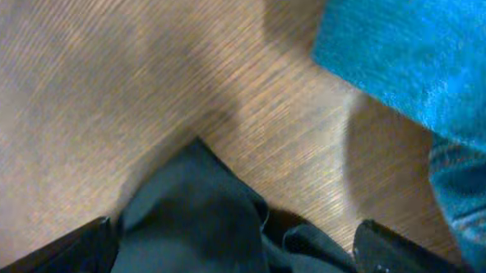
hand move to the denim at x=408, y=42	Right: 6.3 cm, then up: 6.2 cm, then forward: 3.0 cm
